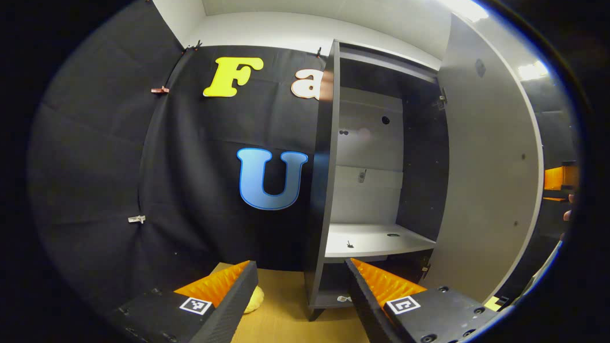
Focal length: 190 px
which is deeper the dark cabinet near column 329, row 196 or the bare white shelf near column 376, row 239 The bare white shelf
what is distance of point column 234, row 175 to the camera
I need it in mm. About 739 millimetres
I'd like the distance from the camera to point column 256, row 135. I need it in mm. About 763 millimetres
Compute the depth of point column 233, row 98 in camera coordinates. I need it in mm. About 747 millimetres
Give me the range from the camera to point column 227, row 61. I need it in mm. About 741 millimetres
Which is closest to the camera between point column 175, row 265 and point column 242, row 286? Point column 242, row 286
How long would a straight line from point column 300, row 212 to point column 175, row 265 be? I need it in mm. About 729 millimetres
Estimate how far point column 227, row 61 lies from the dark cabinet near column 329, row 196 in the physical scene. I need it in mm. About 928 millimetres
